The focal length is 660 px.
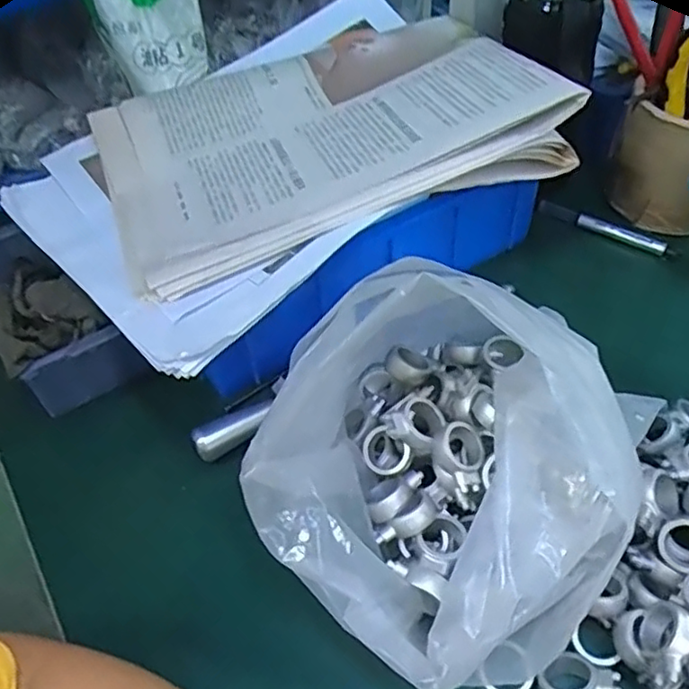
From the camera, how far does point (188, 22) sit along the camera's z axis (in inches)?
51.24

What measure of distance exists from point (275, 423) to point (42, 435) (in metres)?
0.227

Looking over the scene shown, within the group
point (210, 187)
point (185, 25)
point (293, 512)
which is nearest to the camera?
point (293, 512)

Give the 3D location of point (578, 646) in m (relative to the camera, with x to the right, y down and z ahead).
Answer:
(0.109, 0.140, 0.304)

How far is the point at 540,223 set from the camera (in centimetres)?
52.2

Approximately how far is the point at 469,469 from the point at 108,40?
1.203 metres

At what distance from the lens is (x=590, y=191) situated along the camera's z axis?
1.731ft

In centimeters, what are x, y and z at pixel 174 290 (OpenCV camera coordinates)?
(-9.2, -2.9, 35.7)

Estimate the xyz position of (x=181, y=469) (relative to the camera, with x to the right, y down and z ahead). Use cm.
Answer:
(-9.8, 7.5, 39.3)

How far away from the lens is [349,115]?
1.402ft

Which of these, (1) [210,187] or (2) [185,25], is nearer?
(1) [210,187]

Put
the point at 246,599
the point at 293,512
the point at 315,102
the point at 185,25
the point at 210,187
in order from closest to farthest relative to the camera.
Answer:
the point at 293,512, the point at 246,599, the point at 210,187, the point at 315,102, the point at 185,25

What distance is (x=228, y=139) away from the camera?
1.410ft

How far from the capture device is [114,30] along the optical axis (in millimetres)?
1206

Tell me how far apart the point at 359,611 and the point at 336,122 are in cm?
29.5

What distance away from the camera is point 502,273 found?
1.671ft

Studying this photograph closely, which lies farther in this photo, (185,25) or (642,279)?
(185,25)

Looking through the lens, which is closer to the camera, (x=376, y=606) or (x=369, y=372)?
(x=376, y=606)

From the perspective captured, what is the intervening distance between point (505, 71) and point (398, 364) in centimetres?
20.1

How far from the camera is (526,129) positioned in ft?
1.247

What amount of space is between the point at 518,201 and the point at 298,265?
0.193m

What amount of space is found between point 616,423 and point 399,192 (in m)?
0.180

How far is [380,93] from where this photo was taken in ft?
1.437
